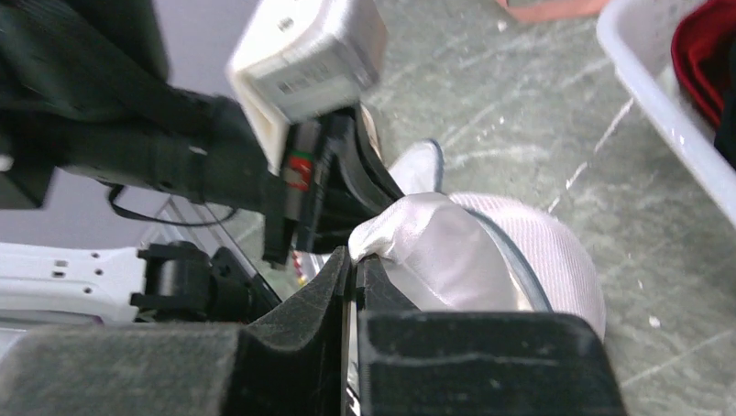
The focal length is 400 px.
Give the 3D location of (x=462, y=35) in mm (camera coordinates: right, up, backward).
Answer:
(121, 221, -506)

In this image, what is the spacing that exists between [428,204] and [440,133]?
0.330 meters

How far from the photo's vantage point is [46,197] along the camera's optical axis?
0.199 meters

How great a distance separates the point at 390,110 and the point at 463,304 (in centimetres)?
40.1

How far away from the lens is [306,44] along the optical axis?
0.404 ft

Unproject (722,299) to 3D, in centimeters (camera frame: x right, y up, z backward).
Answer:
(26.2, -6.7, -28.7)

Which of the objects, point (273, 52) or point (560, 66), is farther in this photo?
point (560, 66)

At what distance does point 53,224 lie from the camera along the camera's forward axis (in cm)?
59.5

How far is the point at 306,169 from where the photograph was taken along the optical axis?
172mm

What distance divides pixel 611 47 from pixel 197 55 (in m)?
0.552

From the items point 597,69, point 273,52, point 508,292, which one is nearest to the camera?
point 273,52

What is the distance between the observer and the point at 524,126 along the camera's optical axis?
41.8 cm

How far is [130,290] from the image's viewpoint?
0.375 metres

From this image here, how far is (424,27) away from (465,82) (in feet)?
0.408

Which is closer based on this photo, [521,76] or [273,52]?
[273,52]

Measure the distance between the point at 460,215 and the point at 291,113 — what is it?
7.8 centimetres

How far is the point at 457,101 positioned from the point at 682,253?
27.1 centimetres

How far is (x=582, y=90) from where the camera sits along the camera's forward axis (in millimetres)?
401

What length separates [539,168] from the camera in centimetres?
39.3

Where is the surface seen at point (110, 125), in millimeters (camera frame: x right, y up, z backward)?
(-119, 38, -184)

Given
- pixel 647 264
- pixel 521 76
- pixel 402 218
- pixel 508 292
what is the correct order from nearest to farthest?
pixel 402 218 → pixel 508 292 → pixel 647 264 → pixel 521 76

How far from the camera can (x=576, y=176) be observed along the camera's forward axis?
1.221ft

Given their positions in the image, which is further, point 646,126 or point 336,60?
point 646,126
